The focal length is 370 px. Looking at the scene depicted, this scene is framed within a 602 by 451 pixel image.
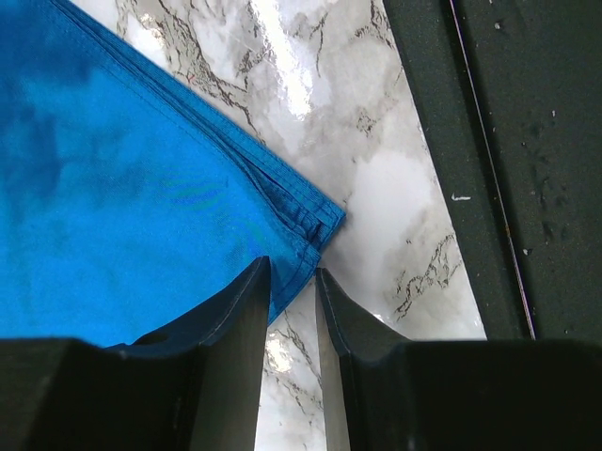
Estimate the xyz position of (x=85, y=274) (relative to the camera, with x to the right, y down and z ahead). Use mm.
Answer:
(-112, 23, 187)

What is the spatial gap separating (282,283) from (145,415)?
0.368ft

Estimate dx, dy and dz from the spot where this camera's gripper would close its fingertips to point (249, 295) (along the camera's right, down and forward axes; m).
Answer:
(-0.010, 0.001, -0.038)

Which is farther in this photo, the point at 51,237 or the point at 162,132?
the point at 51,237

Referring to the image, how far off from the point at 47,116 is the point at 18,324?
0.122 m

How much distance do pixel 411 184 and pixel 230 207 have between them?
0.076 m

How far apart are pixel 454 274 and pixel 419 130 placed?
5.9 cm

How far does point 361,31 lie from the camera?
13.3 centimetres

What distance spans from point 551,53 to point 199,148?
0.134m

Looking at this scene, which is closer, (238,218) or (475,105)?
(475,105)

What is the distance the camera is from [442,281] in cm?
14.9

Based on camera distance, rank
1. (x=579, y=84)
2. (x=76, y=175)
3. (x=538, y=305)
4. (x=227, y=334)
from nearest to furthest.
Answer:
1. (x=227, y=334)
2. (x=579, y=84)
3. (x=538, y=305)
4. (x=76, y=175)

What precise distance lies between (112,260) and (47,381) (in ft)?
0.544

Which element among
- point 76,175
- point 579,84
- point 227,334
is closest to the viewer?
point 227,334

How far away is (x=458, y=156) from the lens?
0.137 m

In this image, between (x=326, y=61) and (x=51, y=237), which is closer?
(x=326, y=61)

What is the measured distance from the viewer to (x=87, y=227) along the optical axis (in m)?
0.179

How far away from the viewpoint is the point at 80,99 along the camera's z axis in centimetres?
16.4

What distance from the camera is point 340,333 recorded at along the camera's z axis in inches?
3.18

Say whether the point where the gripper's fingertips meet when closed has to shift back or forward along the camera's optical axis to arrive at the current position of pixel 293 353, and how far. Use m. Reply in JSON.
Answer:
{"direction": "forward", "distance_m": 0.024}

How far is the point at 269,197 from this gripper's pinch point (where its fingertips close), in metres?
0.033

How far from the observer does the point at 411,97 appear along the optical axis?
0.135 m

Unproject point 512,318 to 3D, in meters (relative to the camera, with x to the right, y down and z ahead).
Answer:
(0.083, 0.036, 0.146)

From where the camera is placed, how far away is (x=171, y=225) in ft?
0.553

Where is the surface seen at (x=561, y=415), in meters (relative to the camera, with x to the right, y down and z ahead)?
(0.021, 0.015, 0.030)

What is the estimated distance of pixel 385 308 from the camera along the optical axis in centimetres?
15.7

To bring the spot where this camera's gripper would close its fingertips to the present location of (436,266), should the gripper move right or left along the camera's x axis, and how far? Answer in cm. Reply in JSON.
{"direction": "right", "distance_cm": 6.0}
